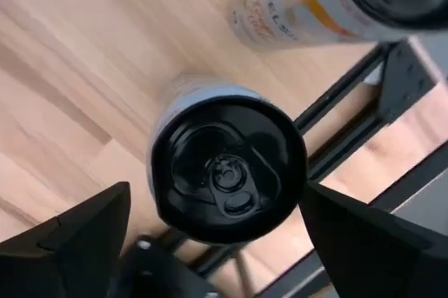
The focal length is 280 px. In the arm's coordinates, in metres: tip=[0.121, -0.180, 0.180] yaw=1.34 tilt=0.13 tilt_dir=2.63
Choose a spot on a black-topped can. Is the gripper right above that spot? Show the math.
Black-topped can: pixel (237, 149)
Going straight down, the gripper lands at: (219, 190)
Gap right in the image ≈ 0.008 m
Gap up in the image ≈ 0.015 m
Image right, in the arm's axes = (cos(yaw), sin(yaw)) = (cos(1.34), sin(1.34)) = (0.229, 0.973)
Image up, in the arm's axes = (-sin(yaw), cos(yaw)) = (-0.973, 0.229)
Move = gap right × image right + gap up × image up = 0.008 × (0.229, 0.973) + 0.015 × (-0.973, 0.229) = (-0.013, 0.011) m
Target = tip + move = (0.121, -0.180) + (-0.013, 0.011) = (0.108, -0.169) m
Length of the move = √((-0.013)² + 0.011²) = 0.017 m
Lined up (within 0.02 m)? 0.017 < 0.02, so yes
